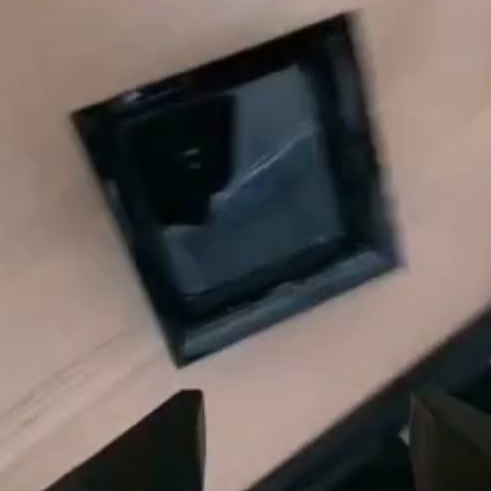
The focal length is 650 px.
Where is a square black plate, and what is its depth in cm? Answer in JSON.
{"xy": [233, 155], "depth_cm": 13.8}
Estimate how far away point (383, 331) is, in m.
0.185
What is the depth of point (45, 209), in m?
0.139
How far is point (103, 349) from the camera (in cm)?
15.7
